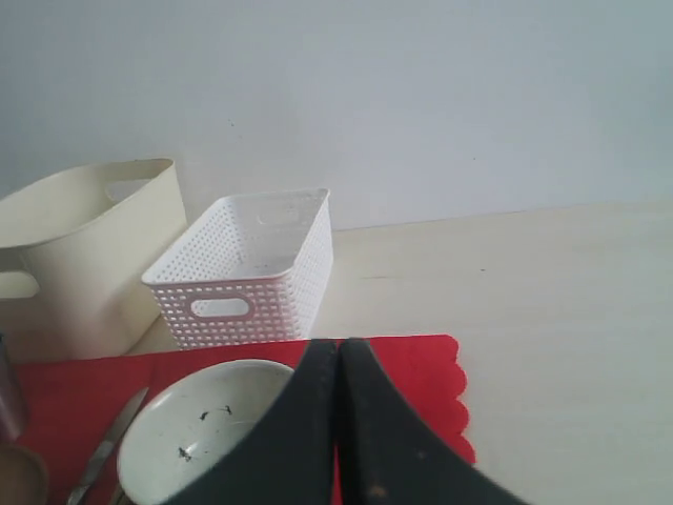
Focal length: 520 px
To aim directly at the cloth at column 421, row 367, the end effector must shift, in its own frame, down.
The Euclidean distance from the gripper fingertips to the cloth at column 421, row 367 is 321 millimetres.
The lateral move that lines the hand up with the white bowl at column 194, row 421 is 106 millimetres left.
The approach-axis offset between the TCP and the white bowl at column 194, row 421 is 222 millimetres.
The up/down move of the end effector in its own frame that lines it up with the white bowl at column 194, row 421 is 199 millimetres down.
